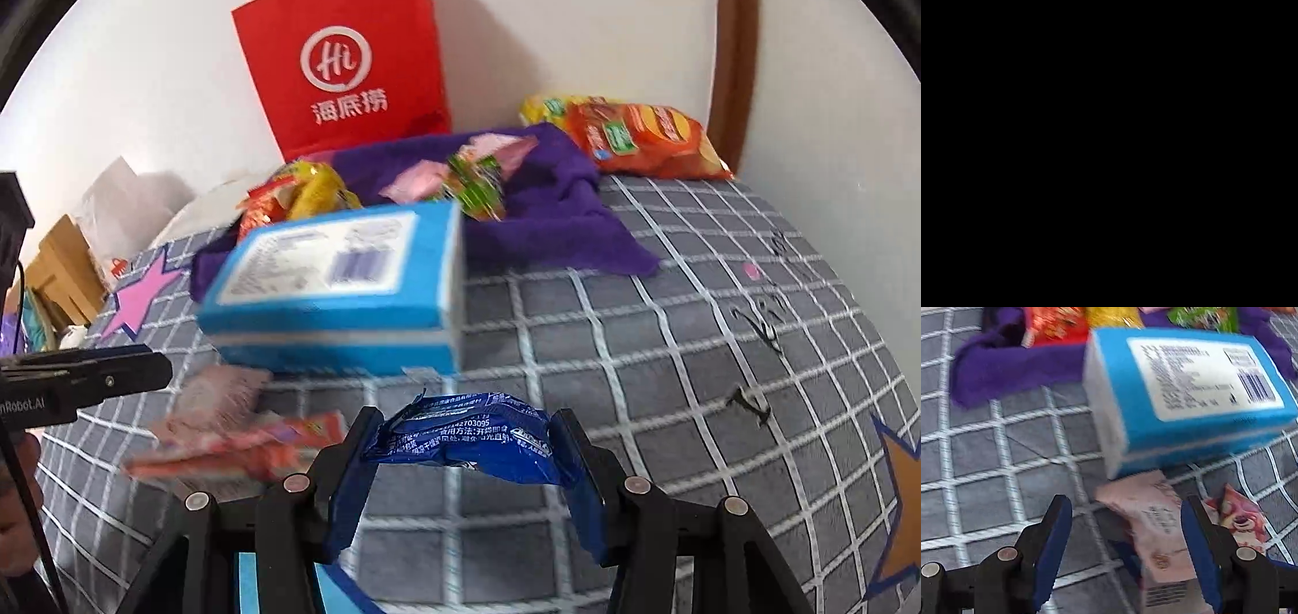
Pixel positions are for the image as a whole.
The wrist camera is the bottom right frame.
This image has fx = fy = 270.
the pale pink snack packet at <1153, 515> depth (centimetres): 14.5
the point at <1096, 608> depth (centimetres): 14.1
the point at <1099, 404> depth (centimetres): 17.5
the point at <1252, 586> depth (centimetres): 6.1
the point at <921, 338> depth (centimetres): 19.8
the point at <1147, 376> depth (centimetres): 15.1
